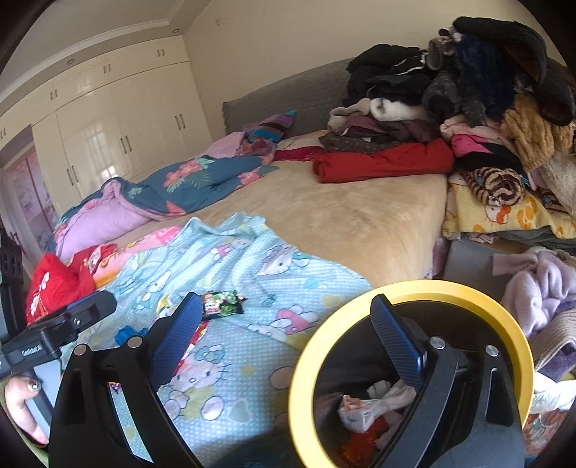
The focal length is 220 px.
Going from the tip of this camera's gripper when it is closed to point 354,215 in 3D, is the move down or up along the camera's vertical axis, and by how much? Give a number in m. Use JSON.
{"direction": "up", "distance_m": 0.087}

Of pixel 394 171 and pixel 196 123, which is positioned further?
pixel 196 123

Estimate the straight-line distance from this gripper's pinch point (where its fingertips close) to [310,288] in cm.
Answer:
20.5

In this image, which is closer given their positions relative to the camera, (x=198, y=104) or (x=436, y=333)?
(x=436, y=333)

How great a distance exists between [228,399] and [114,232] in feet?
3.930

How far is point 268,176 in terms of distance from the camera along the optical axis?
1.093m

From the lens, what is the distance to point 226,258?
46.1cm

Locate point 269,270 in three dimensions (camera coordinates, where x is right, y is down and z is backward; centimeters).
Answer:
(-3.0, 6.0, -38.6)

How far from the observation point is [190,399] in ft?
0.656

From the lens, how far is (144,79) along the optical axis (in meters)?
1.894

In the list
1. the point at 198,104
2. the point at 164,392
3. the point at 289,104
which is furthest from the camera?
the point at 198,104

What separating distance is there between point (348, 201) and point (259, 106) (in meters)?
1.635

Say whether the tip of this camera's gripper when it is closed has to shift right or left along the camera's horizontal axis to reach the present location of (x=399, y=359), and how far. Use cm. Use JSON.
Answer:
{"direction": "right", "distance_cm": 4.5}

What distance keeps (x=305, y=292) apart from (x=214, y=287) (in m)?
0.181

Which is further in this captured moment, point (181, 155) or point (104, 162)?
point (181, 155)

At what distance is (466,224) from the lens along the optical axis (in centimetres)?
52.2

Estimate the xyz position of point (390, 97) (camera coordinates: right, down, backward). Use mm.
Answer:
(404, -539, -662)

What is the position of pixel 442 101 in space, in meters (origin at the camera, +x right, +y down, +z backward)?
(0.501, -0.434, -0.476)

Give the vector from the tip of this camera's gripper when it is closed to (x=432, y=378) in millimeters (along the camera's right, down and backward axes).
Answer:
(47, 10, 80)

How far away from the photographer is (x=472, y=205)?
504 millimetres

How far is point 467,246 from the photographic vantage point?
541mm

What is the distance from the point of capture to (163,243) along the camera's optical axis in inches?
24.89

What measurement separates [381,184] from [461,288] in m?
0.481

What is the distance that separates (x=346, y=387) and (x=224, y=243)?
1.362 feet

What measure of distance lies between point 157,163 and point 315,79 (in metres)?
2.209

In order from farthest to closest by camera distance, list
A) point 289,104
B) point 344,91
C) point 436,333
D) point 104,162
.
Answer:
point 104,162 > point 289,104 > point 344,91 > point 436,333

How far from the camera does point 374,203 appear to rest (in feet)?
1.755
